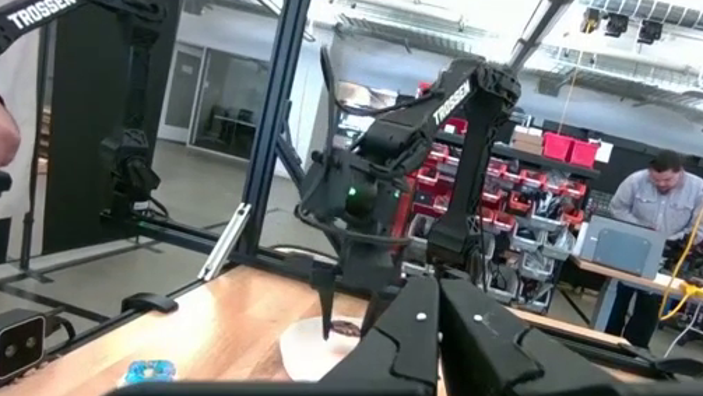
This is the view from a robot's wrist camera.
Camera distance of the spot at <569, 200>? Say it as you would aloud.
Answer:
two hundred seven centimetres
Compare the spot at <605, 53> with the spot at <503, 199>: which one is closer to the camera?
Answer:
the spot at <503, 199>
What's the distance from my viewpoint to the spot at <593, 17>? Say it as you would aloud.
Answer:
three hundred sixty-one centimetres
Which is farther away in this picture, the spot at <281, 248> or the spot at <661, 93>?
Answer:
the spot at <661, 93>
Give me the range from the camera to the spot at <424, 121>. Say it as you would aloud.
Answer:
fifty-five centimetres
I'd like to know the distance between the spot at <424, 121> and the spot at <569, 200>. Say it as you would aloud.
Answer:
one hundred eighty centimetres
